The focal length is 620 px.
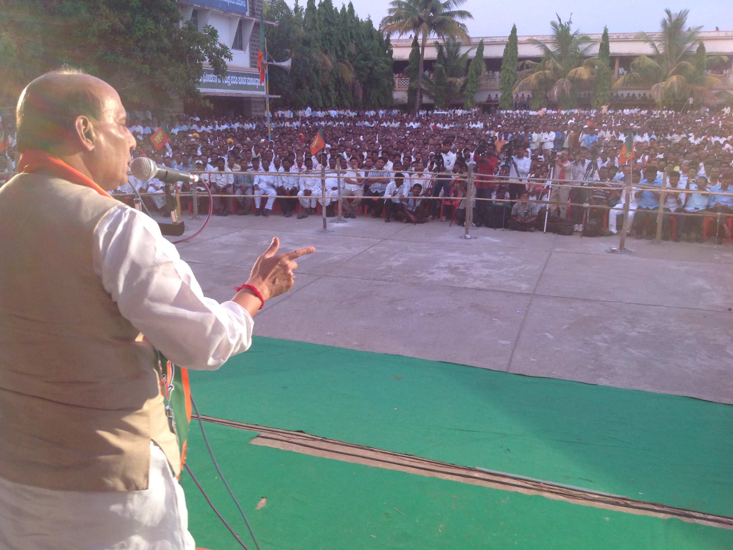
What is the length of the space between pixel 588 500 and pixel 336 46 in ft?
124

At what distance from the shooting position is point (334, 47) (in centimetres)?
3737

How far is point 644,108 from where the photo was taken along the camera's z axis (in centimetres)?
4541

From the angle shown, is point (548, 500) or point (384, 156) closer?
point (548, 500)

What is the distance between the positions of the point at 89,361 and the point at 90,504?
0.35 m

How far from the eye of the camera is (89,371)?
138cm

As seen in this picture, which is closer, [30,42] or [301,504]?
[301,504]

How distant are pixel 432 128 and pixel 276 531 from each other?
25237 millimetres

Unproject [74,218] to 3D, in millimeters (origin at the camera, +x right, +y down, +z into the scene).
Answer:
(-630, -122, 1330)

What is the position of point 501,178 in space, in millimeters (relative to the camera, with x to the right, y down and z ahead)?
(2243, -1597, 10196)

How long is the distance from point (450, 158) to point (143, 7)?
32.5ft

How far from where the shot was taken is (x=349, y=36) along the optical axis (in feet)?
131

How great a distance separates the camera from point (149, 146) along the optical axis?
15.0 m

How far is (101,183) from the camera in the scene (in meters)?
1.50

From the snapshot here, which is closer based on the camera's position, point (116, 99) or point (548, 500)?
point (116, 99)

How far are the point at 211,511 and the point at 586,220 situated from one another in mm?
7784

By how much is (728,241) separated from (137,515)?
9.38 meters

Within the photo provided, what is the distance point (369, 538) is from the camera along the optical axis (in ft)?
9.18

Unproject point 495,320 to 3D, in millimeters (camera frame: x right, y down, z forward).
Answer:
(1190, 415, 5684)

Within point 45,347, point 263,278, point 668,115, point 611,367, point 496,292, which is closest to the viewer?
point 45,347

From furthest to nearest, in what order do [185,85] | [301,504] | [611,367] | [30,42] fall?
[185,85] → [30,42] → [611,367] → [301,504]

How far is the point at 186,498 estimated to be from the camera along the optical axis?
3092 mm

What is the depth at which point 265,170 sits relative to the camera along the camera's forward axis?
485 inches
